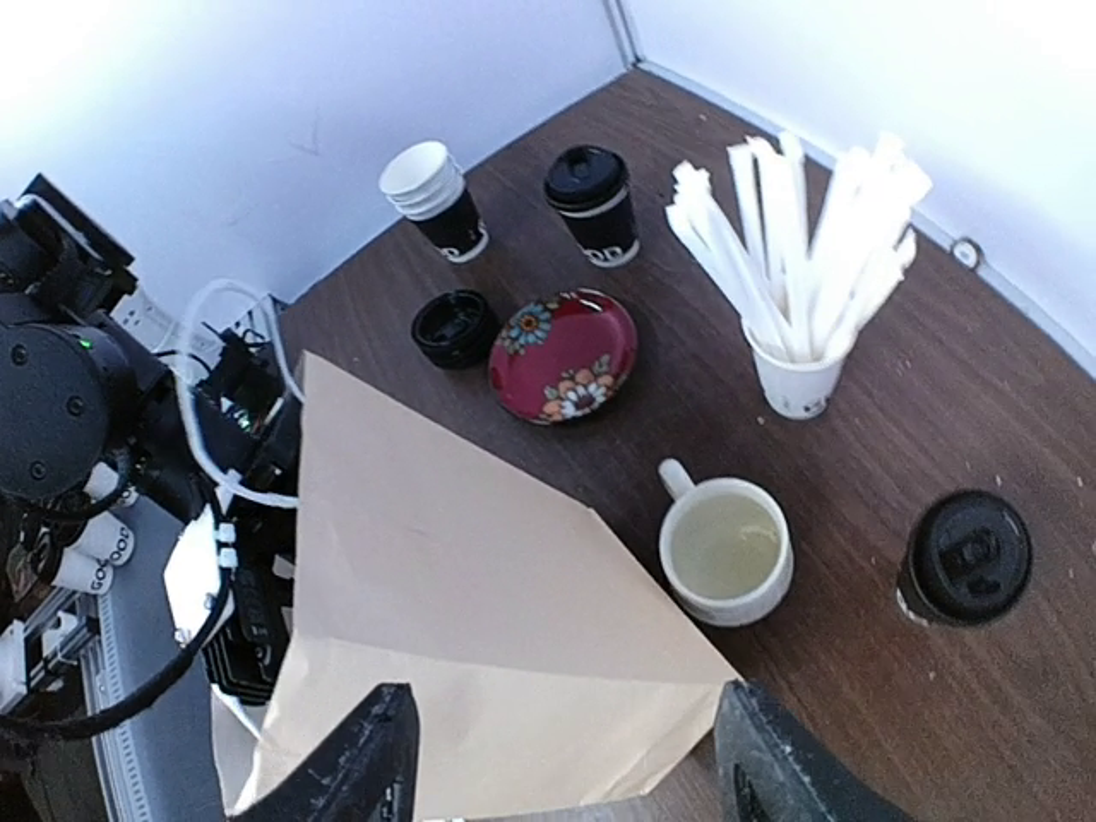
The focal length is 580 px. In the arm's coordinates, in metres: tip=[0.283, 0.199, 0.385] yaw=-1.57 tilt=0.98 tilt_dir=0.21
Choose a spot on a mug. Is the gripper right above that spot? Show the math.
Mug: pixel (725, 543)
Spot straight below the gripper: (709, 709)
Gap right in the picture ≈ 0.025 m
Gap up in the picture ≈ 0.132 m
Picture right, in the arm's axes = (cos(yaw), sin(yaw)) = (cos(-1.57), sin(-1.57)) = (0.001, -1.000)
Picture up, in the arm's axes = (-sin(yaw), cos(yaw)) = (1.000, 0.001)
Move = gap right × picture right + gap up × picture up = 0.025 × (0.001, -1.000) + 0.132 × (1.000, 0.001) = (0.132, -0.025) m
Goal = tip + move = (0.283, 0.199) + (0.132, -0.025) = (0.415, 0.174) m
Length of the move = √(0.132² + (-0.025)²) = 0.134 m
Lined up (within 0.02 m)? 0.134 ≥ 0.02, so no
